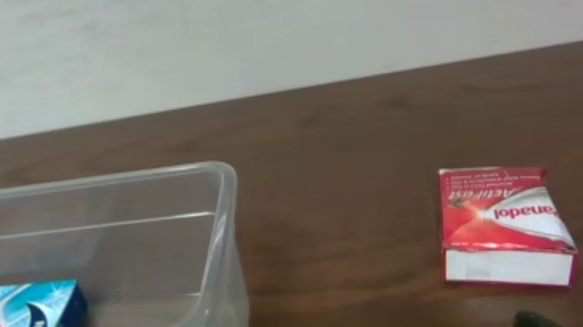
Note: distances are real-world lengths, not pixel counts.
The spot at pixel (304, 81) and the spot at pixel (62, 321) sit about 403 millimeters from each other.
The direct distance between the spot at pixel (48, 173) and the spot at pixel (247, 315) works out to 335 millimeters.
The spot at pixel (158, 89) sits 612 millimeters from the camera.
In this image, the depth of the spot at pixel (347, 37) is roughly 594 millimeters.
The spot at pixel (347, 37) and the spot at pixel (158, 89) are 231 millimeters apart.
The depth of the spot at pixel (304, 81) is 617 millimeters.
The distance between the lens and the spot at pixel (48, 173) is 540 millimeters.
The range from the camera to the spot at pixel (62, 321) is 297 millimeters.
